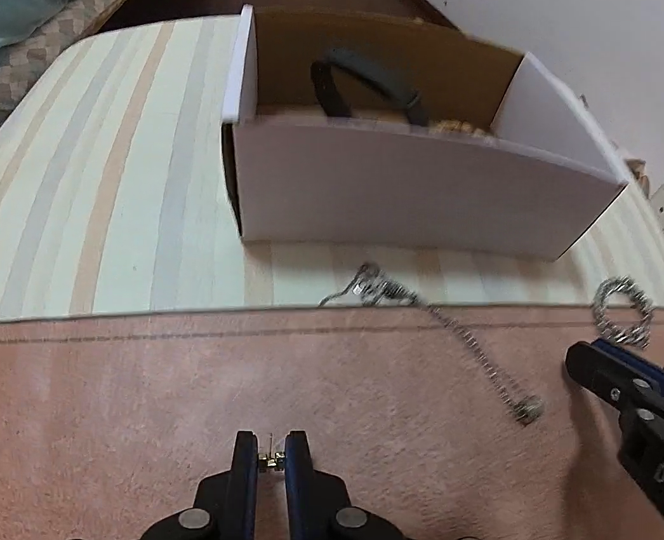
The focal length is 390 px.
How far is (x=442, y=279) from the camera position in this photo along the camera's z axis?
0.605 feet

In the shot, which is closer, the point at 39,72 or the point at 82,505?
the point at 82,505

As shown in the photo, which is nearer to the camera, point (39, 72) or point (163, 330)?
point (163, 330)

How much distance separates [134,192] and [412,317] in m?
0.156

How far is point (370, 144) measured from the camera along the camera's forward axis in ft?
0.434

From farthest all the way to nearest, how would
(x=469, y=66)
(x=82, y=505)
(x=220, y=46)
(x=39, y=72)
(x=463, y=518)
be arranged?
(x=39, y=72) → (x=220, y=46) → (x=469, y=66) → (x=463, y=518) → (x=82, y=505)

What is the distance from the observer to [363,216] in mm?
169

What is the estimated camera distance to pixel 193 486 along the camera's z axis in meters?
0.119

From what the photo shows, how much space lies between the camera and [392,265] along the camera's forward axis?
18.4 centimetres

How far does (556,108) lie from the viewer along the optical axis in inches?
7.49

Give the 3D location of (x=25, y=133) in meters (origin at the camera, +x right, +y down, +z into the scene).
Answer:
(-0.222, -0.118, 0.216)

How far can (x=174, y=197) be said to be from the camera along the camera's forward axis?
190 millimetres

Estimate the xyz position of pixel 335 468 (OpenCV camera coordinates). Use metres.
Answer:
(0.003, 0.073, 0.132)

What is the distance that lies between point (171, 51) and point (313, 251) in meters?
0.246

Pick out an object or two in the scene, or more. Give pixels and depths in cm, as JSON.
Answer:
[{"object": "pink cloth", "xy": [106, 418], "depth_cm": 12.7}]

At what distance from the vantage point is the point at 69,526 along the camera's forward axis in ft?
0.326

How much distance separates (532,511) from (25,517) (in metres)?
0.218

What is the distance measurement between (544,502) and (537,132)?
0.204m
